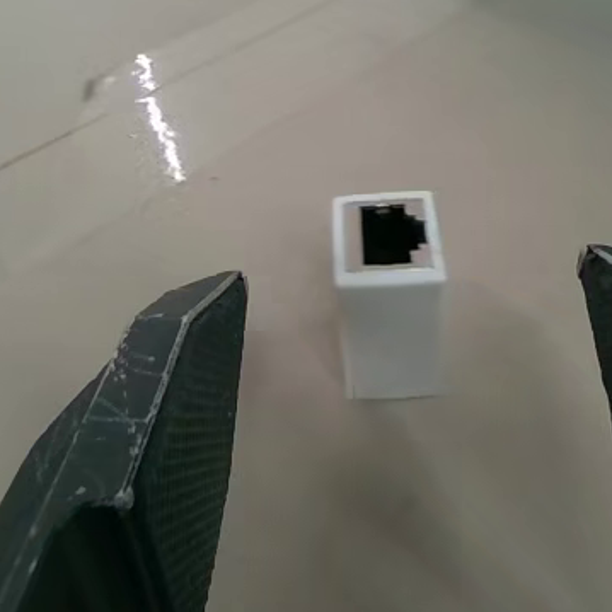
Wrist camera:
Prompt: Give me the depth of the white coupler seen at x=391, y=290. Tell me briefly.
Response: 101 millimeters.

Prompt: How wide is the white coupler seen at x=391, y=290 where the fingers would close on it? Tell me briefly.
Response: Somewhere near 15 millimeters.

Prompt: how big is the white coupler seen at x=391, y=290 lengthwise
Tell me briefly.
Response: That's around 35 millimeters.

